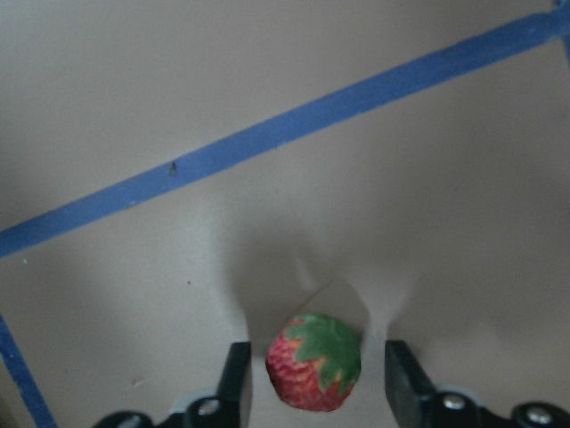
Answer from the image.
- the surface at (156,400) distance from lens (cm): 17.1
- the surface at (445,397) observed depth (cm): 11.2
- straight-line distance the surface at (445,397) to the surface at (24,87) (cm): 17.4
